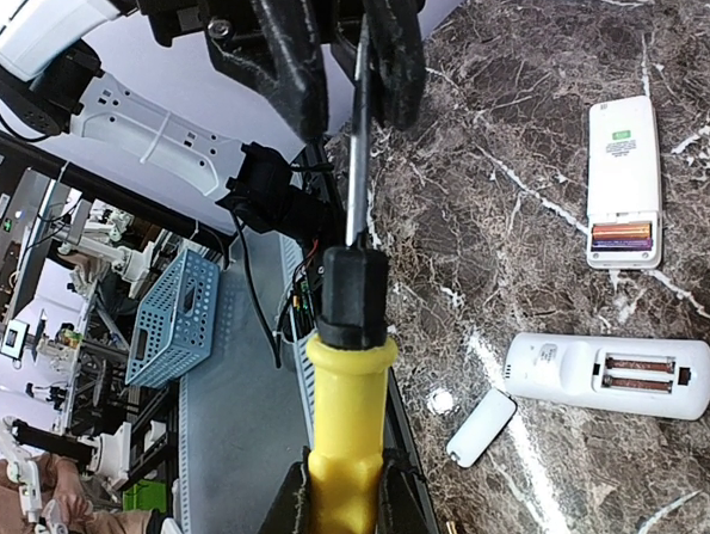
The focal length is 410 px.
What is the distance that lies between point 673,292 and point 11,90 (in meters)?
0.551

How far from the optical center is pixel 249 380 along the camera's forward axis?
21.21 inches

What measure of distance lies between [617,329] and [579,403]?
0.055 meters

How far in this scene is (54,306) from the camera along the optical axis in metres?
3.207

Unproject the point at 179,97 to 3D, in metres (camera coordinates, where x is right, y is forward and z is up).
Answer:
(-0.279, 0.574, 0.272)

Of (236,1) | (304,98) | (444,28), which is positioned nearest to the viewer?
(304,98)

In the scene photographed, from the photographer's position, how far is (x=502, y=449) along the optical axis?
0.257m

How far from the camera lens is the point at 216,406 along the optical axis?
23.10 inches

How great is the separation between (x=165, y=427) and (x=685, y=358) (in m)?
0.831

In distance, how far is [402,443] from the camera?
32.3 cm

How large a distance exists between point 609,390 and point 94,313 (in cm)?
390.2

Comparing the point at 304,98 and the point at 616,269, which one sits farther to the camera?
the point at 616,269

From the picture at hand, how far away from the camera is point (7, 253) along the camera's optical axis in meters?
3.865

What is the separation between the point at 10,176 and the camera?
619 mm

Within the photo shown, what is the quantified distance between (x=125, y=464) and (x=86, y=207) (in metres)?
0.592

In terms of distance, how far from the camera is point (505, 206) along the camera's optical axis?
33.6cm

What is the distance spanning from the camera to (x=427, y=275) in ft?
1.234

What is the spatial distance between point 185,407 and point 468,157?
0.634 m

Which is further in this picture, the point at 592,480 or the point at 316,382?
the point at 592,480

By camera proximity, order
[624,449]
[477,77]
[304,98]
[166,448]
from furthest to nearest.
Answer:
[166,448]
[477,77]
[624,449]
[304,98]

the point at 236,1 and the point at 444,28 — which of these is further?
the point at 444,28

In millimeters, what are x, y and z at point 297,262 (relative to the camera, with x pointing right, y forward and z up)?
(-78, 557, 7)

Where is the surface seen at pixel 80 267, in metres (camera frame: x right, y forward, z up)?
(-2.257, 2.845, 0.006)
